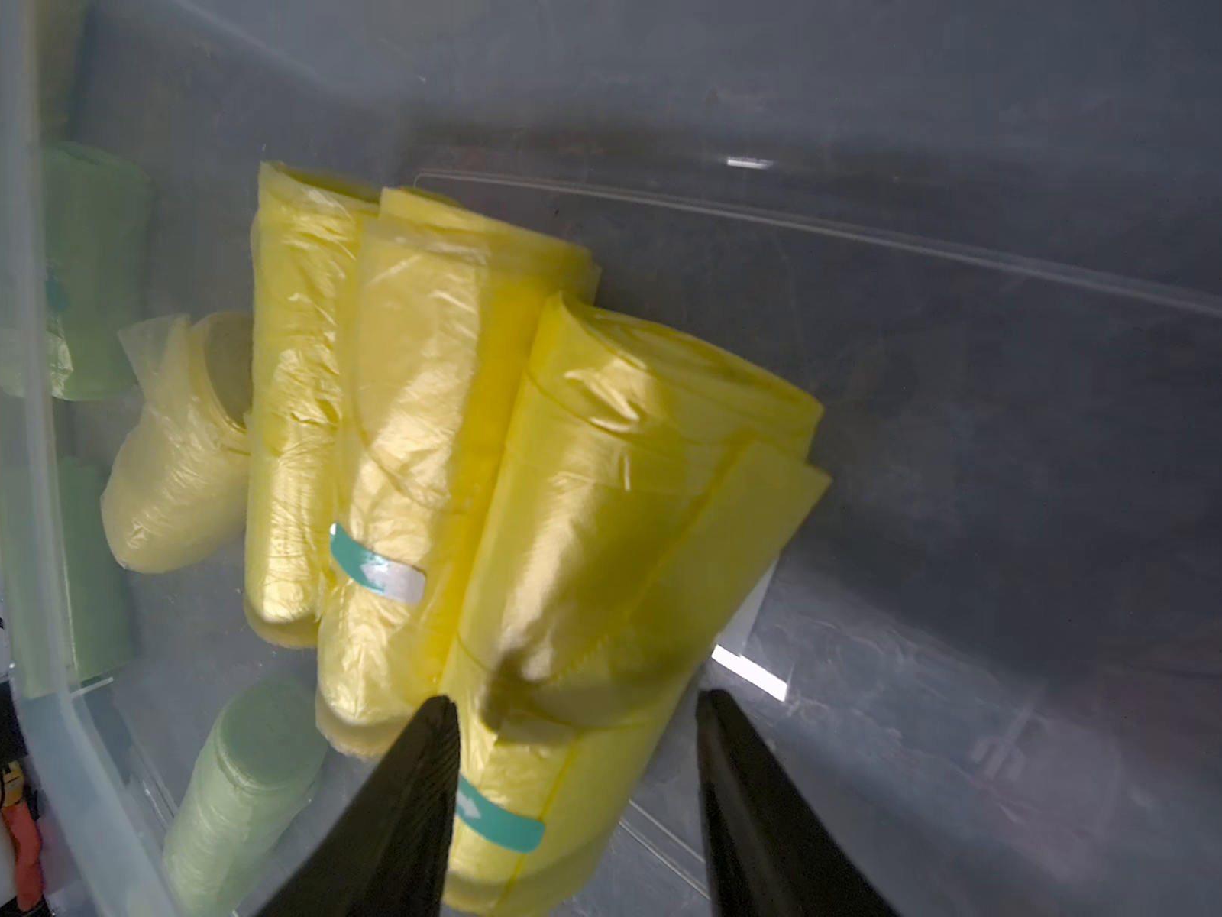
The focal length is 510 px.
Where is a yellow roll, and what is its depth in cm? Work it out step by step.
Location: (173, 501)
Opposite edges: (169, 569), (184, 315)
Span in the image = sqrt((184 - 169)**2 + (569 - 315)**2) = 254 px
True span ~ 10.8 cm
Distance from the camera = focal length * true span / span in the image = 510 * 10.8 / 254 = 21.7 cm
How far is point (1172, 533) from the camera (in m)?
0.086
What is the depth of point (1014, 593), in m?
0.098
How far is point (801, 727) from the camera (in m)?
0.124
